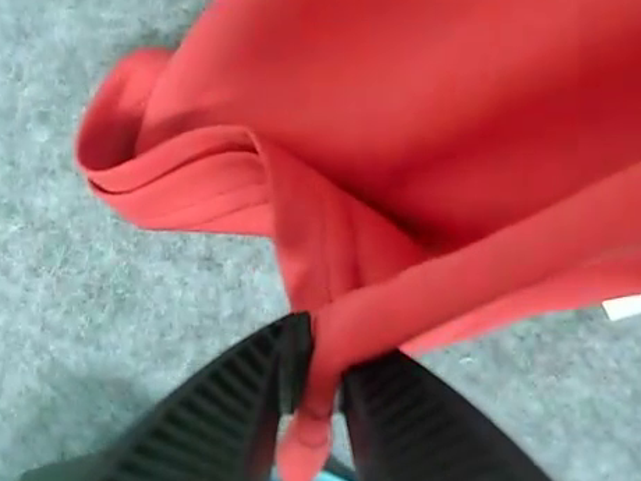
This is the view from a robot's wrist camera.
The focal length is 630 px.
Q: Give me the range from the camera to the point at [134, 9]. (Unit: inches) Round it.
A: Roughly 7 inches.
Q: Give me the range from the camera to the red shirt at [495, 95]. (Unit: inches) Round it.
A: Roughly 6 inches.
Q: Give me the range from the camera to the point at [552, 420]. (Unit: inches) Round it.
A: Roughly 7 inches.
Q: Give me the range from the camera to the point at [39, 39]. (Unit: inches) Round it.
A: Roughly 7 inches.
